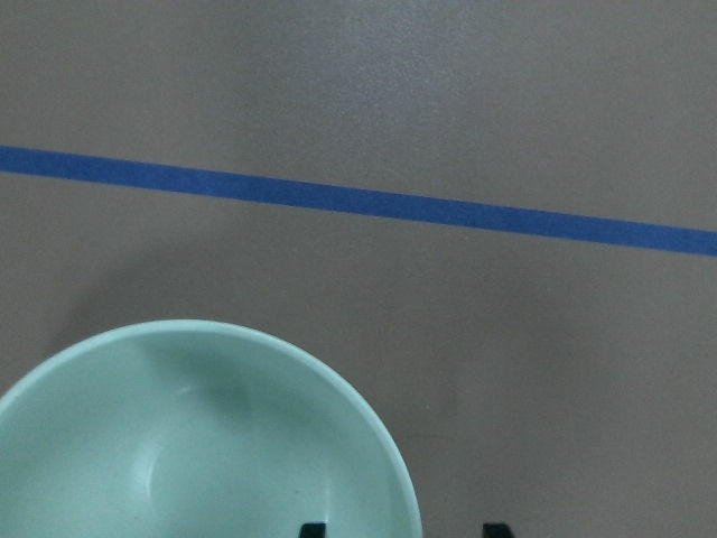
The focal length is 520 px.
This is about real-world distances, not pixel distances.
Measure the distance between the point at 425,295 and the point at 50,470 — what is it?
0.142m

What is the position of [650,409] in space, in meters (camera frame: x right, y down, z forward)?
(0.116, 0.057, 0.206)

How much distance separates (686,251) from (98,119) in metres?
0.237

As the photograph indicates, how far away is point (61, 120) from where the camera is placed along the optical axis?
0.197 m

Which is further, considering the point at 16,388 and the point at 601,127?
the point at 601,127

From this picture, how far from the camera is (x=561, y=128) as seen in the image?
0.206 m

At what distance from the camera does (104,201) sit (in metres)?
0.197

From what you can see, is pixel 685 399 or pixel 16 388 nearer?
pixel 16 388

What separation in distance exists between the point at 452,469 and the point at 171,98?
7.09 inches

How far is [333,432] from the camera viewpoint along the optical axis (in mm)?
180

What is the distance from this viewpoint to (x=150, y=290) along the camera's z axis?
7.78 inches

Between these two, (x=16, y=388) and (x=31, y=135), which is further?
(x=31, y=135)

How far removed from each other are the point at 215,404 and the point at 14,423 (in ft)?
0.204

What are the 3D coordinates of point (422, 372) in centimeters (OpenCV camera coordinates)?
(2.5, 4.1, 20.2)

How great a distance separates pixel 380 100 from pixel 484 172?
0.050 meters

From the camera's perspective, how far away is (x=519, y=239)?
0.204 m

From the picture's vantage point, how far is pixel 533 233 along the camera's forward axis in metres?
0.205

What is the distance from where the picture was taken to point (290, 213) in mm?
200

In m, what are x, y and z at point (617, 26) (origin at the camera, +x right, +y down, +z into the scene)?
(0.104, -0.097, 0.207)

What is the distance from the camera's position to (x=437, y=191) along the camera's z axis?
7.99 inches

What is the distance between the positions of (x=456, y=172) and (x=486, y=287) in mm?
47
